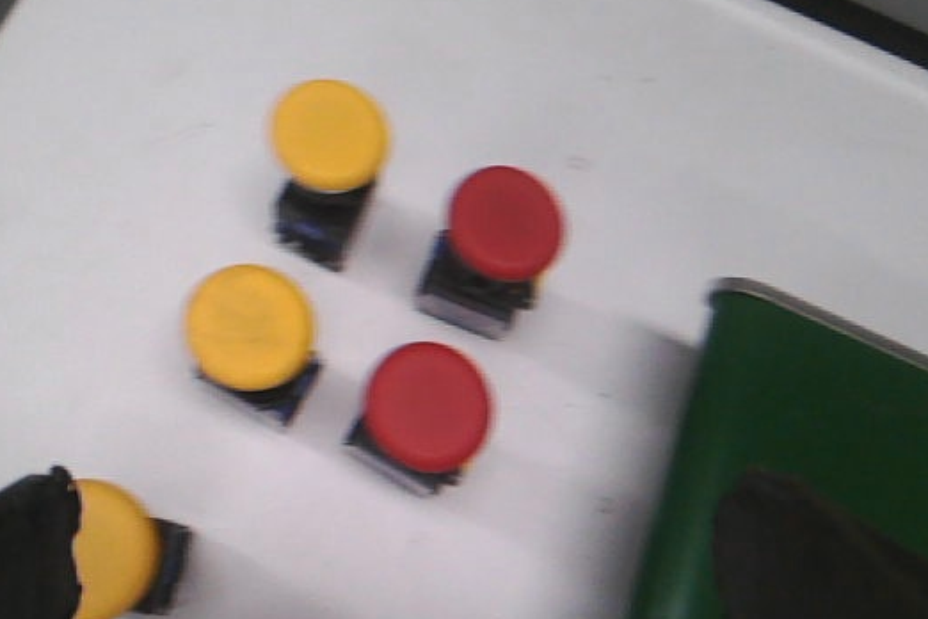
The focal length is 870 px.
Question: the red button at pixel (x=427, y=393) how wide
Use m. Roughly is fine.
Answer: Approx. 0.04 metres

